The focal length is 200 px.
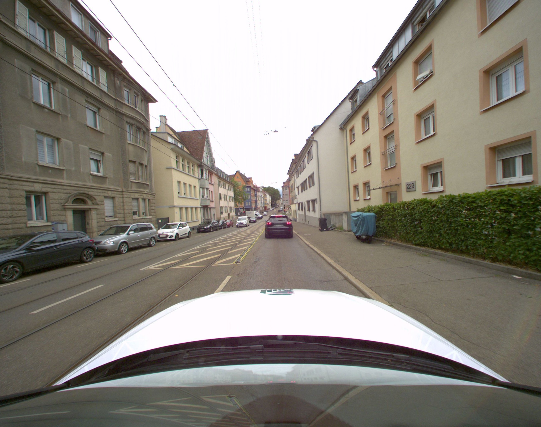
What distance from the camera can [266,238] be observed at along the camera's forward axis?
1428cm

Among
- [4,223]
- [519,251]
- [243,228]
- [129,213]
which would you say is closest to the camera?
[519,251]

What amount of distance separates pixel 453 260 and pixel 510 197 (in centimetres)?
192

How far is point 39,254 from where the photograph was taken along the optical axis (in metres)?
6.98

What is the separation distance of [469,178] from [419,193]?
8.86ft

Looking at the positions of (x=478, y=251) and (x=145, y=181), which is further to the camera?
(x=145, y=181)

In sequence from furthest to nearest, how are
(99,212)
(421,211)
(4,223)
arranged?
(99,212), (4,223), (421,211)

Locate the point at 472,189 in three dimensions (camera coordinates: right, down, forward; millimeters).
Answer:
(7382, -844, 7541)

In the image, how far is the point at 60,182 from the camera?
38.5 feet

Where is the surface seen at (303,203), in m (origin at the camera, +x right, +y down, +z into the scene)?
(4.45, -1.25, 30.39)

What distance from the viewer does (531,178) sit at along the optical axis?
19.1 feet

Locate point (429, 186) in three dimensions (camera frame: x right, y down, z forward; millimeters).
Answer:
(7617, -1256, 9922)

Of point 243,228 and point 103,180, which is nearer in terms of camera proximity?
point 103,180

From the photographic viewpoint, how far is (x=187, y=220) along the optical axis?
27981 mm

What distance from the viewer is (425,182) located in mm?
9964

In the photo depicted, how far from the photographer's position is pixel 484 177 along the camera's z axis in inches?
280

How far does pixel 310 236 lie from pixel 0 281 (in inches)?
522

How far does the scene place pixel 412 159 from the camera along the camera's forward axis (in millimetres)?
10661

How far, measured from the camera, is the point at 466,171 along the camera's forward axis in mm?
7731

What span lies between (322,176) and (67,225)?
1894 cm

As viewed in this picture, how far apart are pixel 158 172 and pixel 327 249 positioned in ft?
76.0

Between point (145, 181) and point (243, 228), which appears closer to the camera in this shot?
point (145, 181)

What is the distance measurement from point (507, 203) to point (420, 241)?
2899 mm
